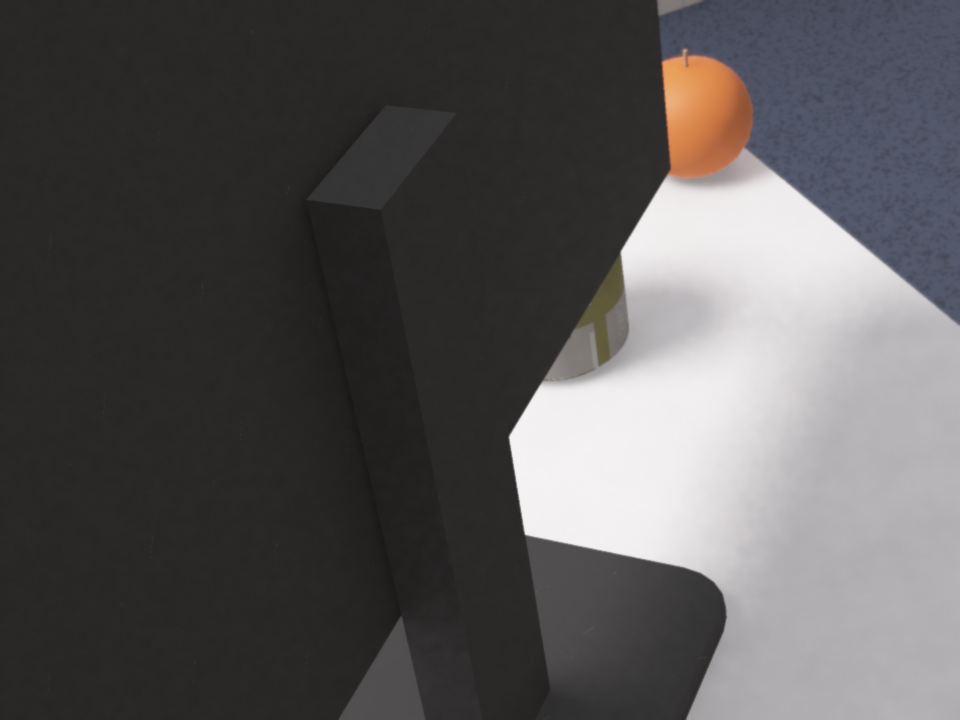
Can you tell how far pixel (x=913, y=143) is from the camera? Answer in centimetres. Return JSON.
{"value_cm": 216.6}
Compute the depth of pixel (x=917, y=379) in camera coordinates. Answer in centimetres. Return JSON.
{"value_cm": 87.2}
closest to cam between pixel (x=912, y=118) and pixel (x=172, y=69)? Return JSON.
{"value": "pixel (x=172, y=69)"}
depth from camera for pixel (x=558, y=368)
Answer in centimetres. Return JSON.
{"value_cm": 89.5}
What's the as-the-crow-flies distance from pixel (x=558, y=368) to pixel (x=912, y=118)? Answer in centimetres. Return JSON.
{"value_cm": 143.2}
